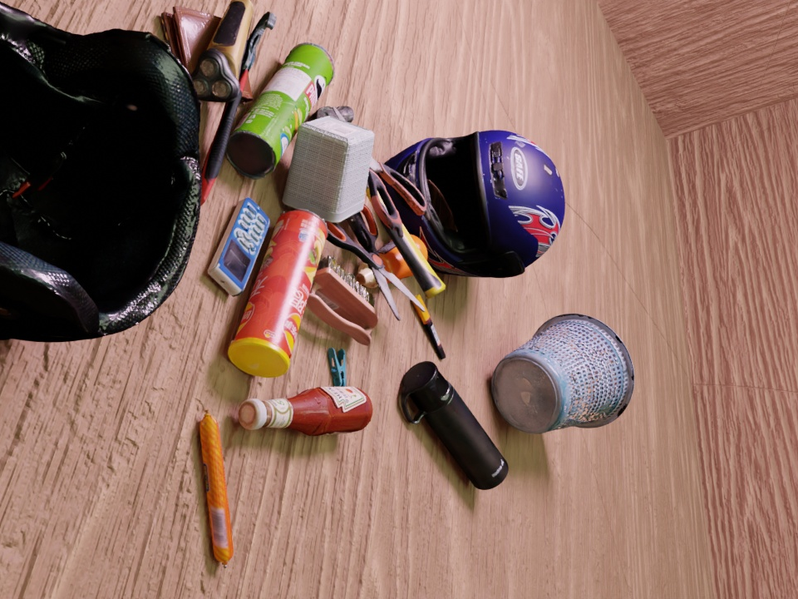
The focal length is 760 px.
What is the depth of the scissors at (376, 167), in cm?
110.5
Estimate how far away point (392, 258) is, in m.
1.12
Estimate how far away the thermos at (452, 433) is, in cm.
120.1
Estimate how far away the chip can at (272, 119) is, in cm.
100.9
